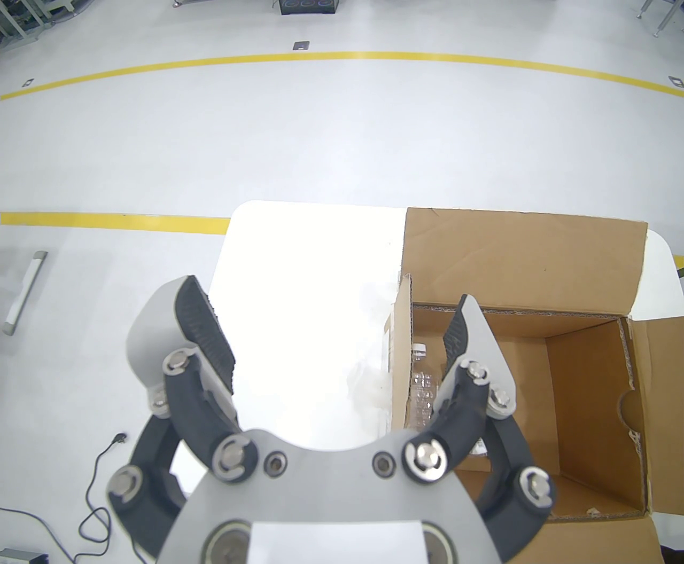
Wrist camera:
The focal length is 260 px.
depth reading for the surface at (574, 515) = 0.25 m.
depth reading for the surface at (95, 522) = 0.88 m.
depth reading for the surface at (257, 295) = 0.52 m.
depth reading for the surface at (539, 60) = 1.65 m.
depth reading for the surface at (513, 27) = 1.80 m.
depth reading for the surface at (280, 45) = 1.83 m.
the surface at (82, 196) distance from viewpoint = 1.46 m.
